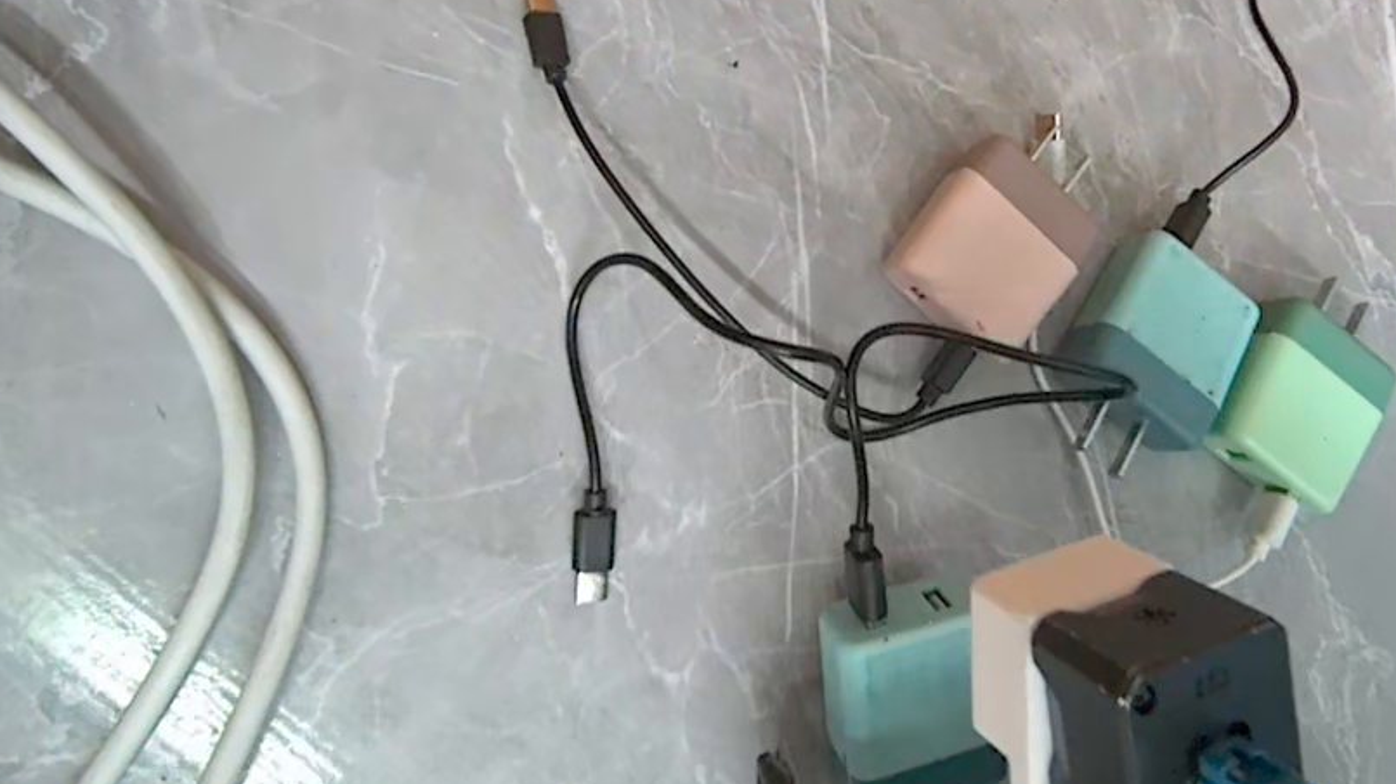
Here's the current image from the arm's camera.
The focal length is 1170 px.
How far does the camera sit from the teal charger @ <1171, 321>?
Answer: 32.4 centimeters.
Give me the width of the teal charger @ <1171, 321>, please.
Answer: 4.7 centimeters.
